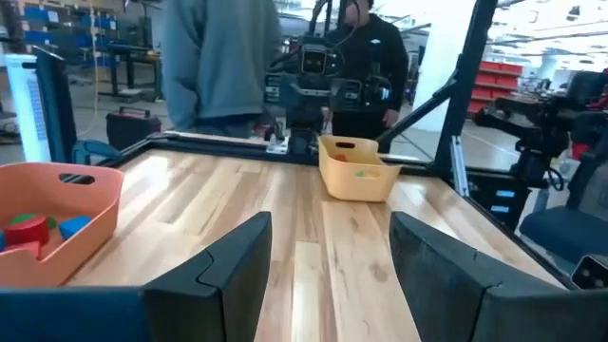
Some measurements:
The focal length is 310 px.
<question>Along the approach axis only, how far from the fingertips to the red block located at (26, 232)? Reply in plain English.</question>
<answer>The gripper's remaining advance to be level with the red block located at (26, 232) is 20.0 centimetres.</answer>
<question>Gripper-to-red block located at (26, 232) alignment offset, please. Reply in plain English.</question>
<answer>You point straight at the red block located at (26, 232) after moving 32.4 centimetres to the left and 12.2 centimetres down.</answer>
